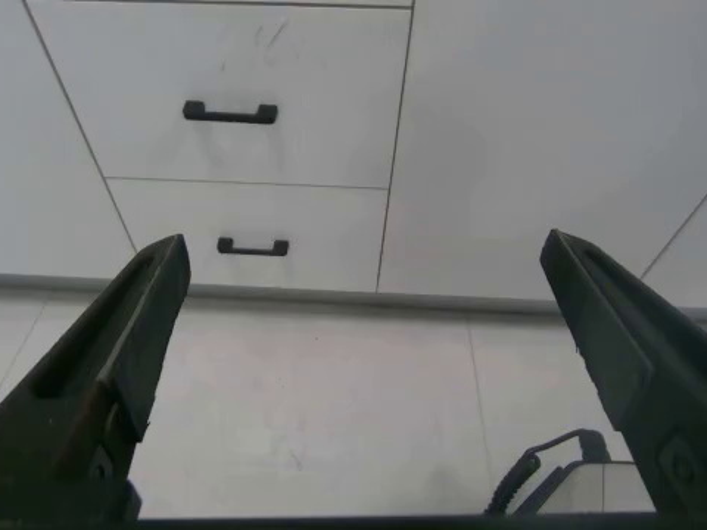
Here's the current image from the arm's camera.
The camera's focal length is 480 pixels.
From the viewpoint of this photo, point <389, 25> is 46.2 cm away.
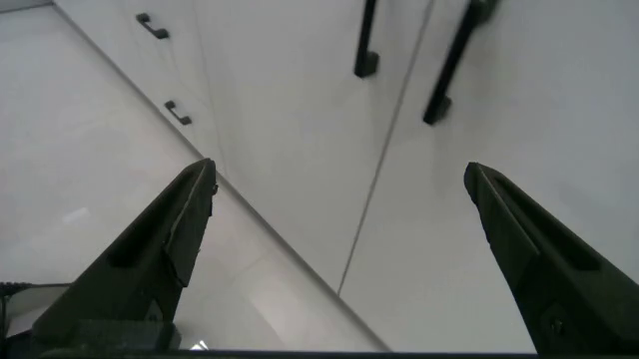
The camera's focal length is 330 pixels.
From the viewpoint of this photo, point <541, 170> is 23.1 cm away.
